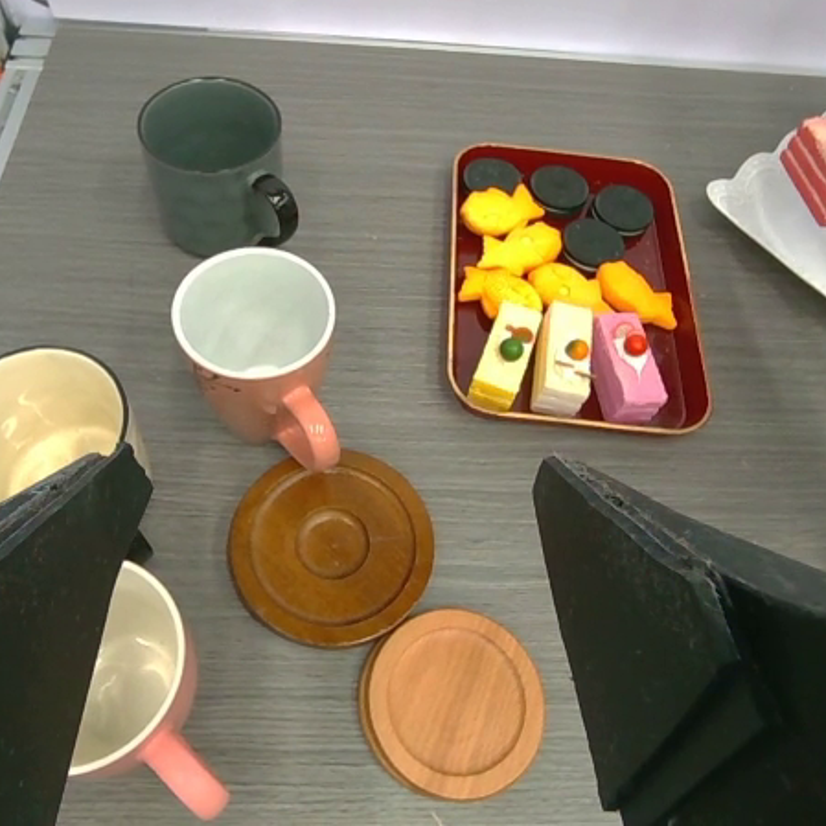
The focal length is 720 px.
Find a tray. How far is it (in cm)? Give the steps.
Location: (655, 254)
Edges: (450, 285), (691, 292)
Size in the image = √((691 - 450)² + (292 - 285)²) = 241 px
Physical size ≈ 16.6 cm
Distance from the camera = focal length × physical size / size in the image = 720 × 16.6 / 241 = 49.6 cm
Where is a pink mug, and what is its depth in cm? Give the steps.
Location: (254, 306)
Edges: (250, 247), (257, 442)
Size in the image = √((257 - 250)² + (442 - 247)²) = 195 px
Physical size ≈ 10.9 cm
Distance from the camera = focal length × physical size / size in the image = 720 × 10.9 / 195 = 40.2 cm
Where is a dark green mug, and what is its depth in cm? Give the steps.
Location: (210, 131)
Edges: (152, 177), (280, 153)
Size in the image = √((280 - 152)² + (177 - 153)²) = 130 px
Physical size ≈ 8.1 cm
Distance from the camera = focal length × physical size / size in the image = 720 × 8.1 / 130 = 44.9 cm
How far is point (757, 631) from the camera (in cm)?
7.3
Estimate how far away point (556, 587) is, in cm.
13.7
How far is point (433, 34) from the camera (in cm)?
65.9
